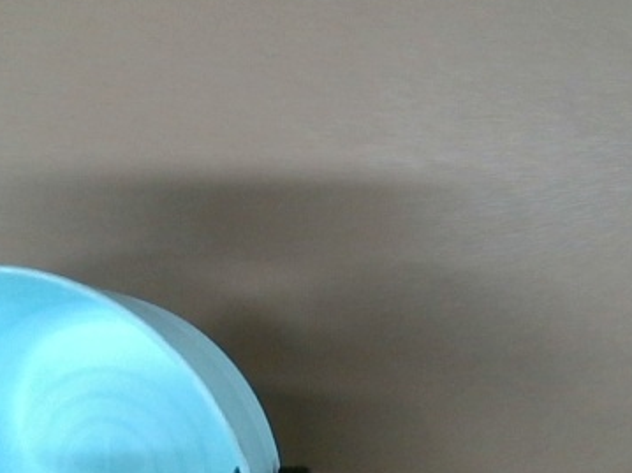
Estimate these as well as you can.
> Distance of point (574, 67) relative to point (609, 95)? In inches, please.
0.6 inches
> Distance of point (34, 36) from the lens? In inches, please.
9.6 inches
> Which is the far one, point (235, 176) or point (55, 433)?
point (235, 176)
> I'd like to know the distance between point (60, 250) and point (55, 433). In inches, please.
2.7 inches
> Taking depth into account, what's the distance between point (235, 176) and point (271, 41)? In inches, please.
1.9 inches
